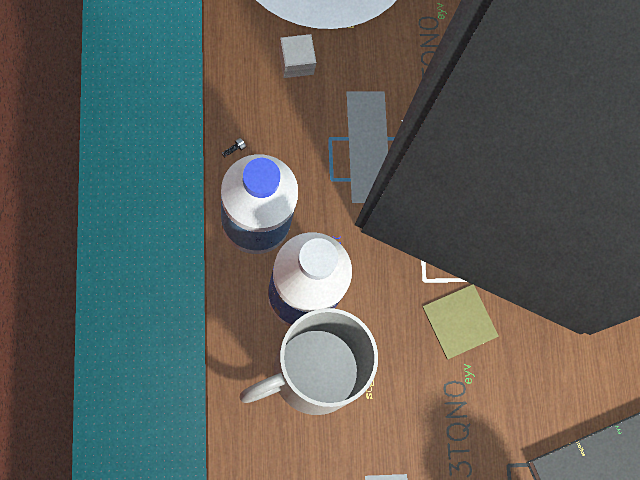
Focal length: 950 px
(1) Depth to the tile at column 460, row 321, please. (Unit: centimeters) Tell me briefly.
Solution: Maybe 87.9 cm.
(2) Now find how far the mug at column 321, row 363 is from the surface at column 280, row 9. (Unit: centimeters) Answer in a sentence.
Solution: That's roughly 34.7 cm.
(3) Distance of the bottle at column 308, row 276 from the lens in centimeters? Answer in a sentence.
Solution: The bottle at column 308, row 276 sits about 72.8 cm away.
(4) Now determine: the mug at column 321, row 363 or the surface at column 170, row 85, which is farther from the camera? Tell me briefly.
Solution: Probably the surface at column 170, row 85.
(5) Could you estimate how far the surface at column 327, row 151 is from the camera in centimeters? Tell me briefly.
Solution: Somewhere near 91.0 cm.
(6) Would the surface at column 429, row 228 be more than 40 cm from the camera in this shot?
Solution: yes
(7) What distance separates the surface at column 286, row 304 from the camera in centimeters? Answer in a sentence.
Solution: It's 78.1 cm away.
